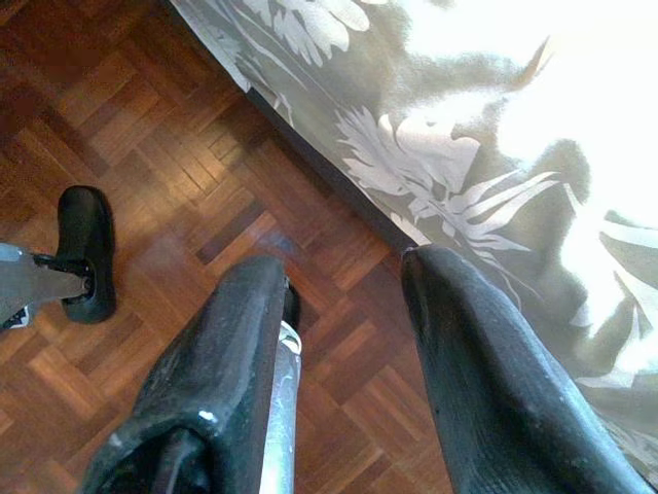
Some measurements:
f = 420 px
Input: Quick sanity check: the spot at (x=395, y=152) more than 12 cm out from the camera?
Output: Yes.
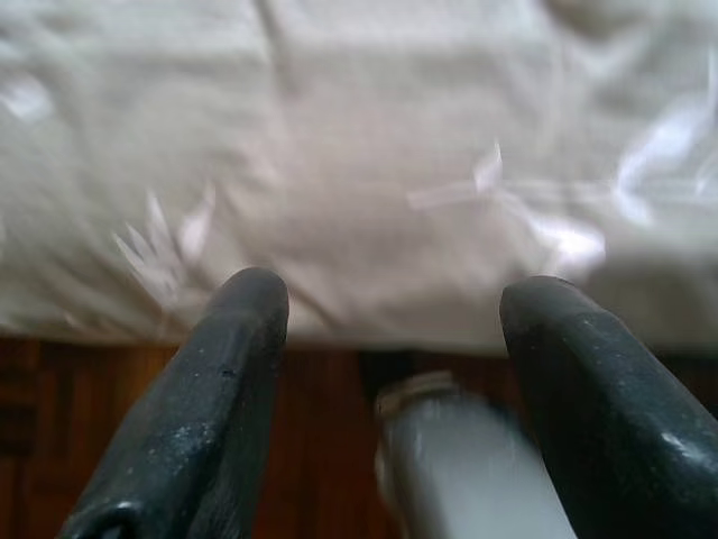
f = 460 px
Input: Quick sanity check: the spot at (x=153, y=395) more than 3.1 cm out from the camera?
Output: Yes.
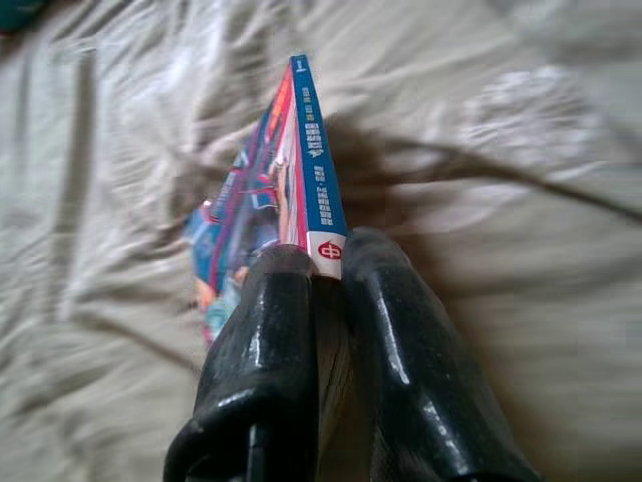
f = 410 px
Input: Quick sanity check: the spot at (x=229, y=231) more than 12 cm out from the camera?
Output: Yes.
